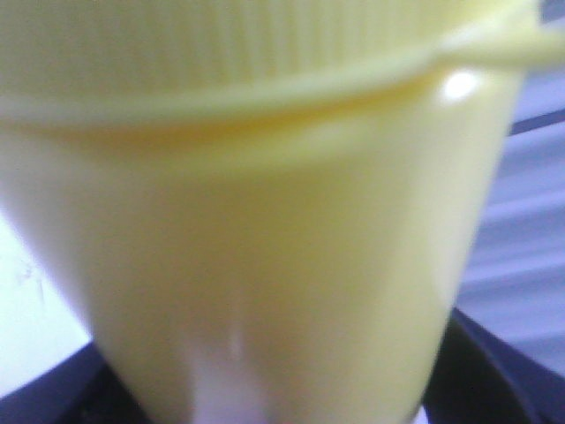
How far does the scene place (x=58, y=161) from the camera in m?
0.153

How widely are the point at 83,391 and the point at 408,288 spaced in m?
0.075

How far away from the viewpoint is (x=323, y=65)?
0.536ft

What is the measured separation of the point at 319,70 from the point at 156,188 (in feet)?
0.326

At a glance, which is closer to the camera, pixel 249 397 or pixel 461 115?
pixel 249 397

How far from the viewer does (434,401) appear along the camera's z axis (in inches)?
2.57

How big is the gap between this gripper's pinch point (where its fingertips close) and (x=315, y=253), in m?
0.022

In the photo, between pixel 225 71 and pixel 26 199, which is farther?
pixel 26 199

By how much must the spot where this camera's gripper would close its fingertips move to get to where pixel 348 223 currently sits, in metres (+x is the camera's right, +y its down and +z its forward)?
(0.016, -0.026, 0.005)

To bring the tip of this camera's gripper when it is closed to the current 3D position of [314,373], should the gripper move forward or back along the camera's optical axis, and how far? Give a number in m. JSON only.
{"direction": "back", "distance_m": 0.020}

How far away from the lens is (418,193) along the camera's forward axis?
166 millimetres

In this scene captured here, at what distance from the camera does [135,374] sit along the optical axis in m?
0.083

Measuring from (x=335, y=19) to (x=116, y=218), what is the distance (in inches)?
4.52

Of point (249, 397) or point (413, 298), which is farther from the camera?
point (413, 298)

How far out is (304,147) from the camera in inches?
4.25

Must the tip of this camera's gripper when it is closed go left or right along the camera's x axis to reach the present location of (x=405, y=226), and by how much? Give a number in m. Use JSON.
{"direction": "right", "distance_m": 0.039}

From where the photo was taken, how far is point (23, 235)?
0.499ft

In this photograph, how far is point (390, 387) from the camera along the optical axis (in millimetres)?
71

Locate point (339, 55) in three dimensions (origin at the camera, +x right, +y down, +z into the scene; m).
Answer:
(0.023, -0.056, 0.166)

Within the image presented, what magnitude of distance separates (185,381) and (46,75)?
121 millimetres

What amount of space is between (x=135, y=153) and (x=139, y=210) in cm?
1.2

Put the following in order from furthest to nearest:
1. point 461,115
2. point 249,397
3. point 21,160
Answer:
point 461,115 → point 21,160 → point 249,397

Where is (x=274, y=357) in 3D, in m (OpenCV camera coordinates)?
(-0.001, 0.033, 0.093)

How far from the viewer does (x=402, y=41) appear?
0.143 m

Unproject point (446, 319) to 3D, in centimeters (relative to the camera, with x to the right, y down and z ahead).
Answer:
(3.0, 2.1, 7.9)

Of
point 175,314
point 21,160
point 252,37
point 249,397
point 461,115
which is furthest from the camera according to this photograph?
point 461,115

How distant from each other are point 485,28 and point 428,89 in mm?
54
